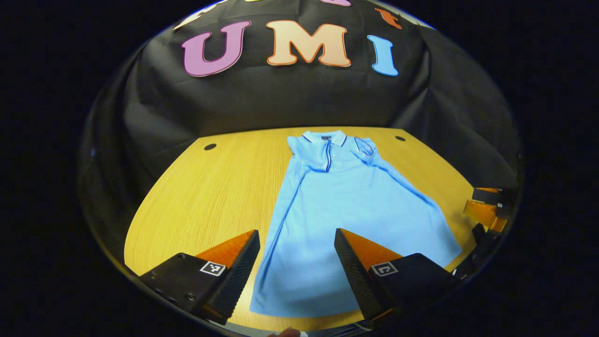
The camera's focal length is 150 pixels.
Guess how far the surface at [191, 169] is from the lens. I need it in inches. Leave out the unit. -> 15.3
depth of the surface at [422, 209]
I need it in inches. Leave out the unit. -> 10.2
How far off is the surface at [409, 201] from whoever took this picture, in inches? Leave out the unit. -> 11.2
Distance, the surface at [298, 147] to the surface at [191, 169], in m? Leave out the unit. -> 0.366
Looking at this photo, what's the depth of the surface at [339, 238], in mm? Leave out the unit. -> 130
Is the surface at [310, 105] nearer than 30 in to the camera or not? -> Yep.
